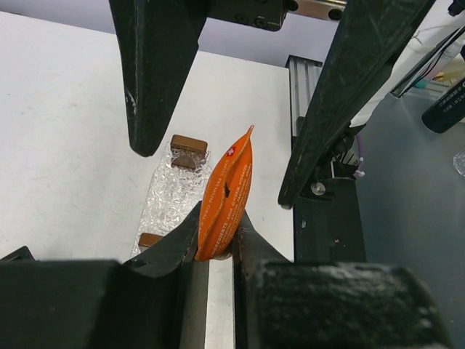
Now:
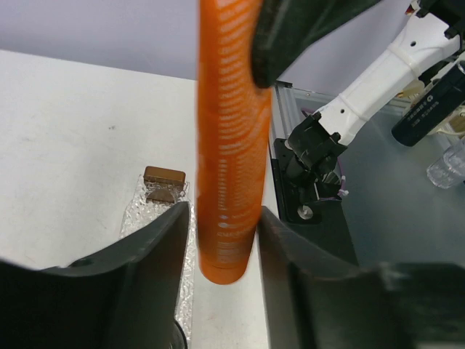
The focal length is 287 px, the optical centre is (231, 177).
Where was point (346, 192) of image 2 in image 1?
[363, 173]
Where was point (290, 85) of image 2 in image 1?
[320, 64]
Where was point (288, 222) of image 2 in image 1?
[301, 197]
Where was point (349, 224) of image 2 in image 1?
[361, 203]
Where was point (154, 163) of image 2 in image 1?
[180, 132]
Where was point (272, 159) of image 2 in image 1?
[293, 136]
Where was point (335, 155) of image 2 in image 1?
[351, 137]
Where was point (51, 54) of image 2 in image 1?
[96, 27]
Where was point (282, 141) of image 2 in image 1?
[305, 119]
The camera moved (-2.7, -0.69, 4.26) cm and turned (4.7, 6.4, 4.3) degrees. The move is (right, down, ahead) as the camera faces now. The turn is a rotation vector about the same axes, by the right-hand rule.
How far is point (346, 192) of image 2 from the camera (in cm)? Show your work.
In image 1: (363, 173)
Lens distortion: small
Corrected for the turn = (363, 173) rotated by (-4.7, -6.4, -4.3) degrees = (326, 188)
Shift in x = 326 − 346 = -20 px
Pixels from centre = 326 − 231 = 95 px
Depth = (focal length × move right − pixels from centre × move ahead) ÷ shift = (287 × (-2.7) − 95 × 4.26) ÷ (-20) = (-774.9 − 404.7) ÷ (-20) = -1179.6 ÷ (-20) = 59.0 cm
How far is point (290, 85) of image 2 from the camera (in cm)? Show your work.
In image 1: (320, 64)
Lens distortion: small
Corrected for the turn = (320, 64) rotated by (-4.7, -6.4, -4.3) degrees = (277, 88)
Shift in x = 277 − 290 = -13 px
Pixels from centre = 277 − 231 = 46 px
Depth = (focal length × move right − pixels from centre × move ahead) ÷ shift = (287 × (-2.7) − 46 × 4.26) ÷ (-13) = (-774.9 − 195.96) ÷ (-13) = -970.86 ÷ (-13) = 74.7 cm
